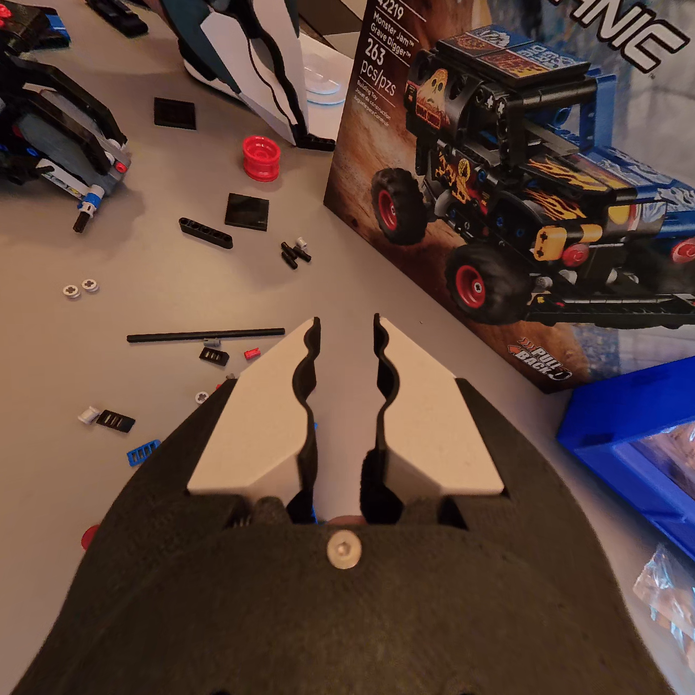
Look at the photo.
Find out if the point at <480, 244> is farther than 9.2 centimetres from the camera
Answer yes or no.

Yes.

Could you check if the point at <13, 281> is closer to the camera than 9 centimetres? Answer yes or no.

No.

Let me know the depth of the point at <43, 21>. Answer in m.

0.146

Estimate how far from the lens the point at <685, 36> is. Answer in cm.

10.3

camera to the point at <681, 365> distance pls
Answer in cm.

17.9

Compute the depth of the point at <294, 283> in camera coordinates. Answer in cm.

23.0

